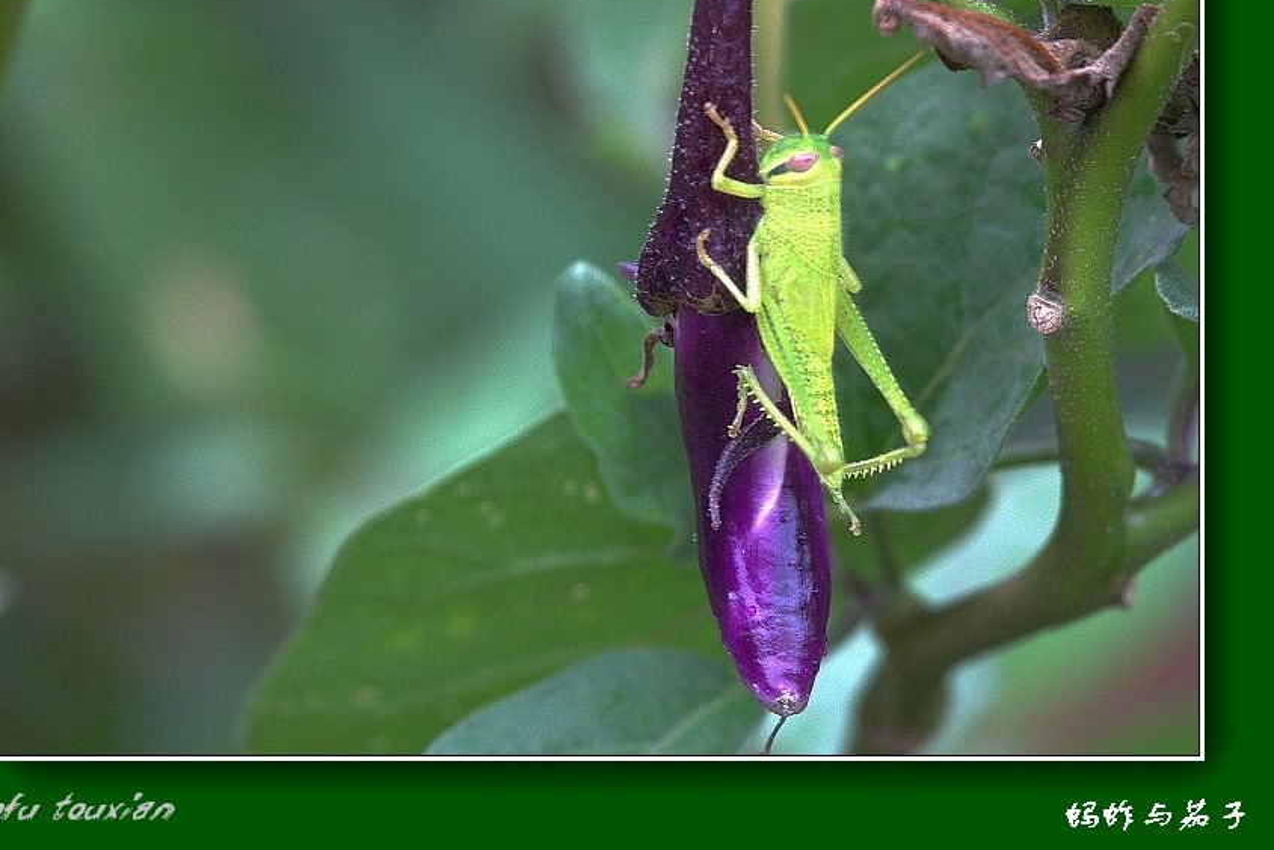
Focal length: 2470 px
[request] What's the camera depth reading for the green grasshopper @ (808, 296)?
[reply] approx. 11.1 inches
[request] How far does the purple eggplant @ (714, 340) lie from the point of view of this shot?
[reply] approx. 10.7 inches
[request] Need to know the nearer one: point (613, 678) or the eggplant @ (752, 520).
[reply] the eggplant @ (752, 520)
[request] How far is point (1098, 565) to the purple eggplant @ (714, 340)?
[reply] approx. 2.7 inches
